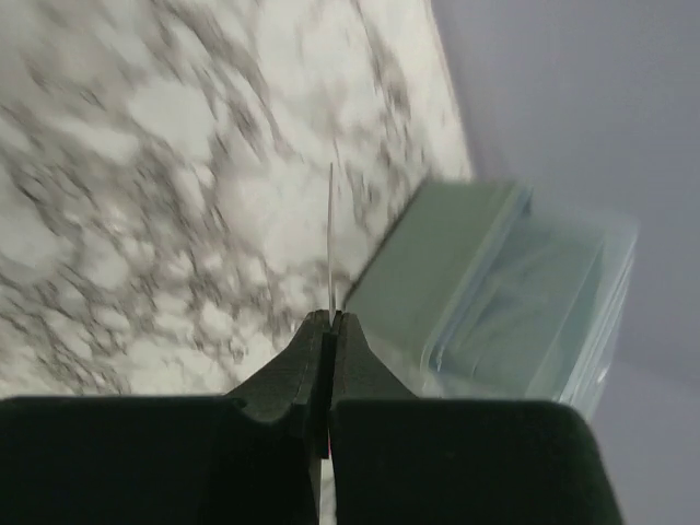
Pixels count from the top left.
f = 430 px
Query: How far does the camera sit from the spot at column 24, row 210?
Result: In this image, the depth of the spot at column 24, row 210 is roughly 20.5cm.
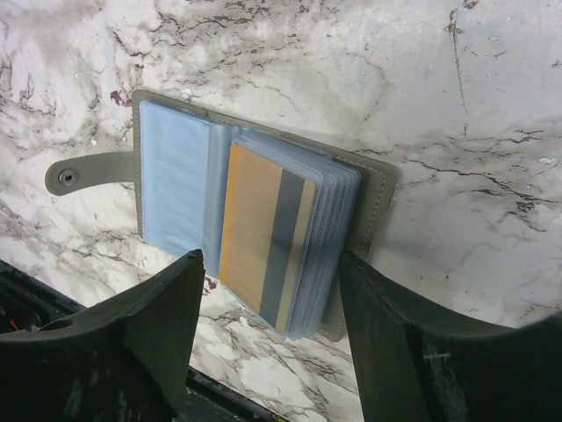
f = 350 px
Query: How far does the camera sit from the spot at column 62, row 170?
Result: In this image, the depth of the spot at column 62, row 170 is roughly 19.8cm.
